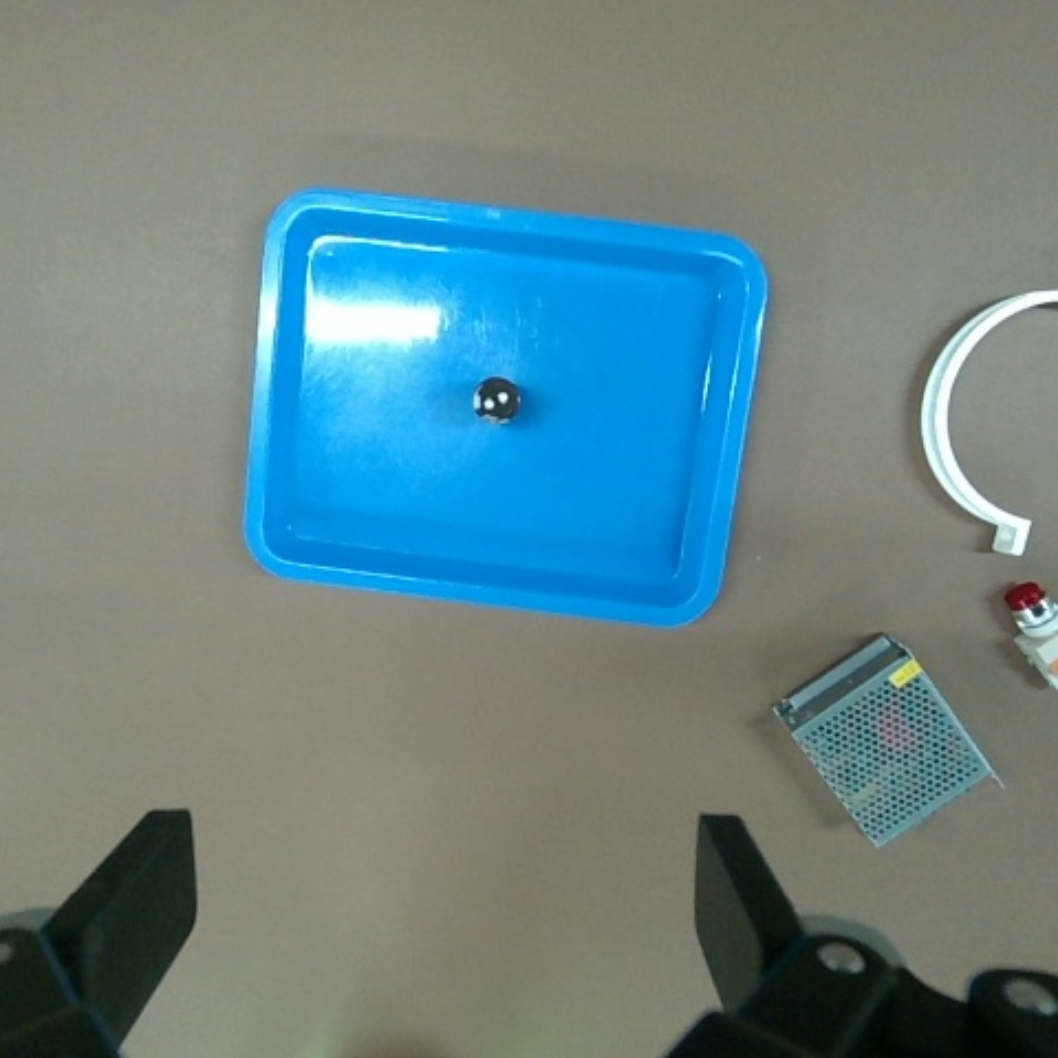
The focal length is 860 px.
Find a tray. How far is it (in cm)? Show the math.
Pixel: (283, 419)
Opposite edges: (257, 378), (745, 437)
Size in the image = sqrt((745 - 257)^2 + (437 - 378)^2) = 492 px
Physical size ≈ 33.2 cm
Distance from the camera = focal length * physical size / size in the image = 860 * 33.2 / 492 = 58.0 cm
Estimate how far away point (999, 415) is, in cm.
59.3
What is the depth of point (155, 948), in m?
0.135
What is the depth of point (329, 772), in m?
0.653
